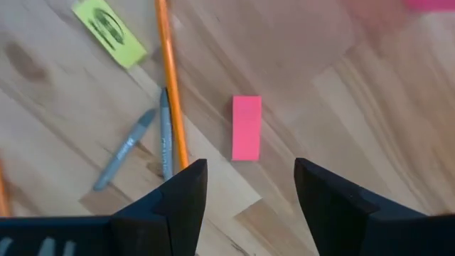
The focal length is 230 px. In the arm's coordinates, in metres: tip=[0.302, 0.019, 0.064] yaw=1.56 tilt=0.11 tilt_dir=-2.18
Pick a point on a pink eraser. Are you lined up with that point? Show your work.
Pink eraser: pixel (247, 107)
Spot straight below the gripper: (253, 125)
Offset right in the image ≈ -0.005 m
Offset up in the image ≈ 0.014 m
Image right, in the arm's axes = (cos(yaw), sin(yaw)) = (cos(1.56), sin(1.56)) = (0.011, 1.000)
Image up, in the arm's axes = (-sin(yaw), cos(yaw)) = (-1.000, 0.011)
Move = offset right × image right + offset up × image up = -0.005 × (0.011, 1.000) + 0.014 × (-1.000, 0.011) = (-0.014, -0.005) m
New position = tip + move = (0.302, 0.019) + (-0.014, -0.005) = (0.288, 0.014) m
Length of the move = √((-0.014)² + (-0.005)²) = 0.015 m
Lined up (within 0.02 m)? 0.015 < 0.02, so yes
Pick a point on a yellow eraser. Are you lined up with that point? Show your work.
Yellow eraser: pixel (94, 11)
Spot straight below the gripper: (253, 125)
Offset right in the image ≈ -0.111 m
Offset up in the image ≈ 0.080 m
Image right, in the arm's axes = (cos(yaw), sin(yaw)) = (cos(1.56), sin(1.56)) = (0.011, 1.000)
Image up, in the arm's axes = (-sin(yaw), cos(yaw)) = (-1.000, 0.011)
Move = offset right × image right + offset up × image up = -0.111 × (0.011, 1.000) + 0.080 × (-1.000, 0.011) = (-0.081, -0.110) m
New position = tip + move = (0.302, 0.019) + (-0.081, -0.110) = (0.221, -0.091) m
Length of the move = √((-0.081)² + (-0.110)²) = 0.137 m
Lined up (within 0.02 m)? 0.137 ≥ 0.02, so no
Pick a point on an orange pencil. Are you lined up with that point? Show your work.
Orange pencil: pixel (180, 134)
Spot straight below the gripper: (253, 125)
Offset right in the image ≈ -0.056 m
Offset up in the image ≈ -0.008 m
Image right, in the arm's axes = (cos(yaw), sin(yaw)) = (cos(1.56), sin(1.56)) = (0.011, 1.000)
Image up, in the arm's axes = (-sin(yaw), cos(yaw)) = (-1.000, 0.011)
Move = offset right × image right + offset up × image up = -0.056 × (0.011, 1.000) + (-0.008) × (-1.000, 0.011) = (0.007, -0.056) m
New position = tip + move = (0.302, 0.019) + (0.007, -0.056) = (0.309, -0.037) m
Length of the move = √(0.007² + (-0.056)²) = 0.056 m
Lined up (within 0.02 m)? 0.056 ≥ 0.02, so no
